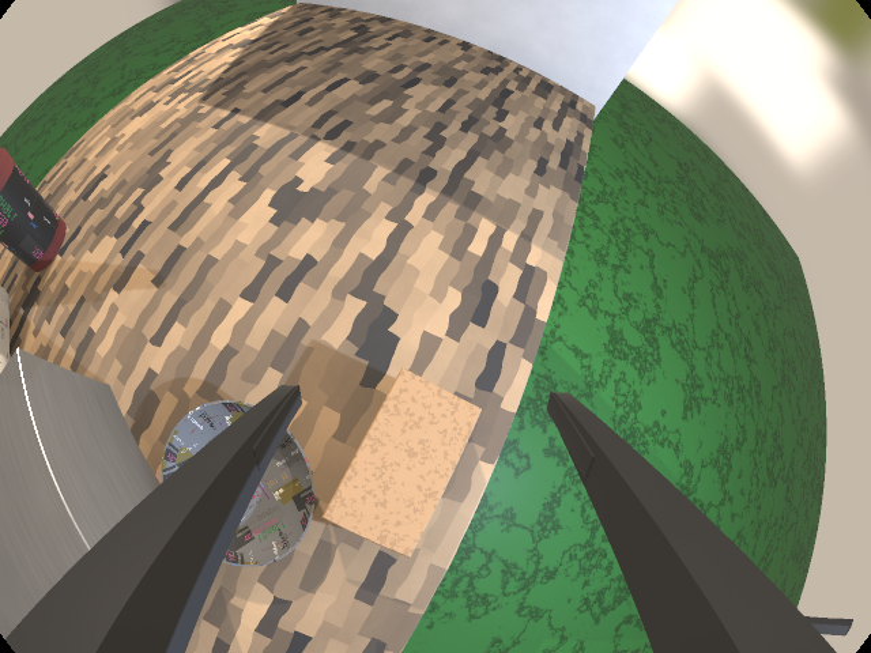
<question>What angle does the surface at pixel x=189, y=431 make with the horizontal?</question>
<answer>52 deg.</answer>
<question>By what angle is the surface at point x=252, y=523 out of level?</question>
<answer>0 deg.</answer>
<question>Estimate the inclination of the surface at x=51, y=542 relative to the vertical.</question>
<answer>90 deg.</answer>
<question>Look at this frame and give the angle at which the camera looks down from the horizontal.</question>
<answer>66 deg.</answer>
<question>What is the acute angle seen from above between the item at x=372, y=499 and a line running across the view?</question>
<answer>64 deg.</answer>
